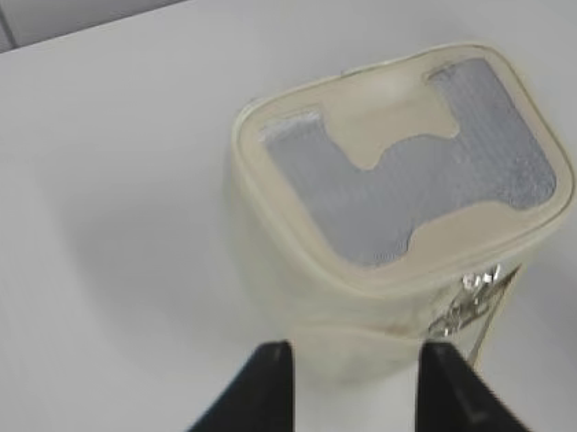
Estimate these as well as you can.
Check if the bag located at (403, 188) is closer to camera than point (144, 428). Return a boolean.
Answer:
true
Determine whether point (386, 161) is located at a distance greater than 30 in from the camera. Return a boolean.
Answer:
false
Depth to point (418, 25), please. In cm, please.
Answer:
Looks like 59.8 cm.
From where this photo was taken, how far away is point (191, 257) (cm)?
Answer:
It's 48.1 cm away.
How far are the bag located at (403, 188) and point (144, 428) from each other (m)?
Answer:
approx 0.218 m
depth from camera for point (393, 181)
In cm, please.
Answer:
Around 35.0 cm.
